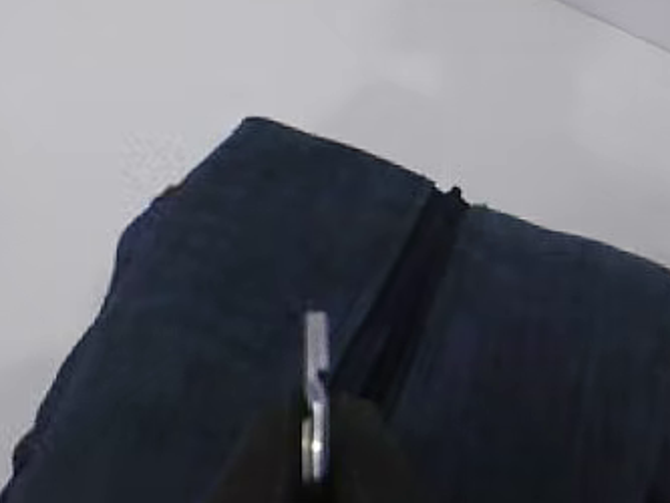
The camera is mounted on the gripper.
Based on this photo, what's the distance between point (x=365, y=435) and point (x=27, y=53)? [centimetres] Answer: Best guess: 38.7 centimetres.
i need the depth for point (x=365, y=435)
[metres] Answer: Approximately 0.105 metres.
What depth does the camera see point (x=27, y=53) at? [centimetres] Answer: About 44.7 centimetres.
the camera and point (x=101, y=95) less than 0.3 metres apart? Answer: no
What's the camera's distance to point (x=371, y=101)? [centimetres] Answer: That's 44.7 centimetres.
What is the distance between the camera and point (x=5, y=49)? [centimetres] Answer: 44.8 centimetres from the camera.
